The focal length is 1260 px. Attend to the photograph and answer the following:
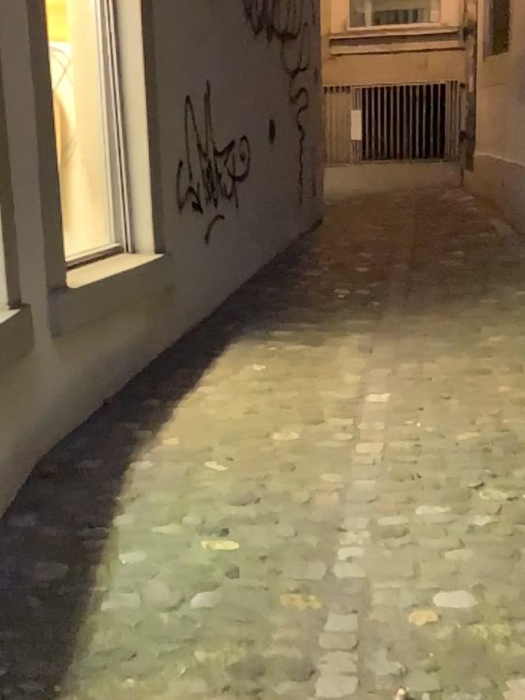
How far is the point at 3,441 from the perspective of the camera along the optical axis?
344 cm

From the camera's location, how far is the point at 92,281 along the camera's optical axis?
14.6 ft

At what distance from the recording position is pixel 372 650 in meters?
2.64

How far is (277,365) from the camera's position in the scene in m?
4.81

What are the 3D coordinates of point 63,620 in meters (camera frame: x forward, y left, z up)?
(2.81, 0.45, -0.61)

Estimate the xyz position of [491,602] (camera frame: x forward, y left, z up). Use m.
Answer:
(2.81, -0.51, -0.57)

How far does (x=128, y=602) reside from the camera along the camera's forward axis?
288 centimetres

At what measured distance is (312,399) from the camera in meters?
4.34

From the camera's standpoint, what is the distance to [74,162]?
4.47 metres

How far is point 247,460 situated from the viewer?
3767mm

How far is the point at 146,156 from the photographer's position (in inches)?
192
